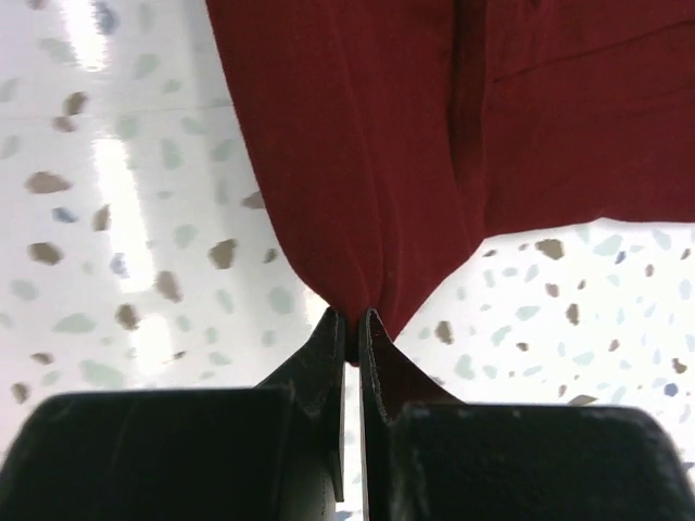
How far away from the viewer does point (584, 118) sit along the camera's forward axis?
0.285m

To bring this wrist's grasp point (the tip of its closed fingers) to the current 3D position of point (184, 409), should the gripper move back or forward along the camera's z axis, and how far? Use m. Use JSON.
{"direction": "back", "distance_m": 0.116}

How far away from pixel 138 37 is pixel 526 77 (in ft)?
0.750

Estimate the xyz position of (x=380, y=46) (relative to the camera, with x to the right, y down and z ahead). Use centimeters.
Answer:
(1.3, -12.1, 23.3)

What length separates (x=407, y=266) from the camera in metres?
0.252

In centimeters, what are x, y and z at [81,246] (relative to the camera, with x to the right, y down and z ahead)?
(-15.8, -1.2, 24.4)

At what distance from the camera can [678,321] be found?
0.356 metres

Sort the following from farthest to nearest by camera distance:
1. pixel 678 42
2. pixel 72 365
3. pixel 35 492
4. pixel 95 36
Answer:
pixel 678 42, pixel 72 365, pixel 95 36, pixel 35 492

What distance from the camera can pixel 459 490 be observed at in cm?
2.9

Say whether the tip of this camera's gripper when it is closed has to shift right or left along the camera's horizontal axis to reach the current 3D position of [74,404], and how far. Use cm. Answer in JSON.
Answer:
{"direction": "left", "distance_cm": 2.1}

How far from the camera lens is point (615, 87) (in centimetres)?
28.5

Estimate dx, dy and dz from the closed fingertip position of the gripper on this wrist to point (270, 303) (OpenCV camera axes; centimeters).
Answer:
(-5.3, 0.5, 12.6)

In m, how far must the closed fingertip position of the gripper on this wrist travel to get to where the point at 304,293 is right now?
0.134

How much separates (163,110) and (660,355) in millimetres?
421

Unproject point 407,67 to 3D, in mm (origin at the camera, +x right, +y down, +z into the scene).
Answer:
(29, -112, 239)

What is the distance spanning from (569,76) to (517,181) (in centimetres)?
7.6

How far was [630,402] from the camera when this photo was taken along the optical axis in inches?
14.30

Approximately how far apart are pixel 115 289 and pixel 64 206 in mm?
54

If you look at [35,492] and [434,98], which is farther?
[434,98]

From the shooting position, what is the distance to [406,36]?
23.7cm

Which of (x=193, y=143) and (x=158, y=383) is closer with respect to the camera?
(x=193, y=143)

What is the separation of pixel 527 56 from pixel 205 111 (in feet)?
0.648

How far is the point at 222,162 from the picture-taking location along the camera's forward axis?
25.1 cm

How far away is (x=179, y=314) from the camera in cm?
26.4

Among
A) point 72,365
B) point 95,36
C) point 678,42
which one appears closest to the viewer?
point 95,36

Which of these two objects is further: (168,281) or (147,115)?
(168,281)

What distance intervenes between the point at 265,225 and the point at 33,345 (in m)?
0.153
